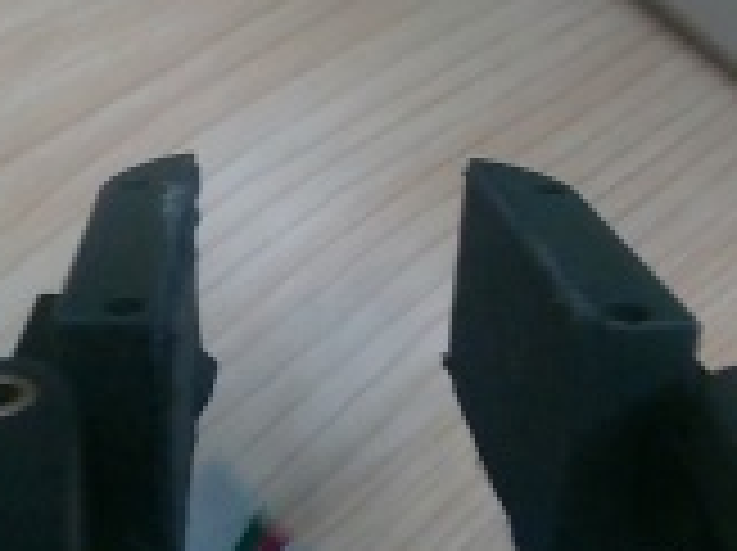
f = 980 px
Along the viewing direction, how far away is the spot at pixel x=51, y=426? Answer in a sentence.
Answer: I'd say 6.6 centimeters.
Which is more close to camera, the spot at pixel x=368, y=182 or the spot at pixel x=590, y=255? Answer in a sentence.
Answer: The spot at pixel x=590, y=255 is nearer the lens.
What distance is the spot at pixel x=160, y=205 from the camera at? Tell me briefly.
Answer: About 9.2 centimeters from the camera.
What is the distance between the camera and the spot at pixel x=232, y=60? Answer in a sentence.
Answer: That's 17.6 centimeters.
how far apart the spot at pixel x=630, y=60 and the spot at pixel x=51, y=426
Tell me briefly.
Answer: approx 15.5 centimeters
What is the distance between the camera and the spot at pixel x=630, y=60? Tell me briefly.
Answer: Approximately 19.4 centimeters.
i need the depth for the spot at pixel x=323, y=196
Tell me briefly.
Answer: Approximately 16.2 centimeters.
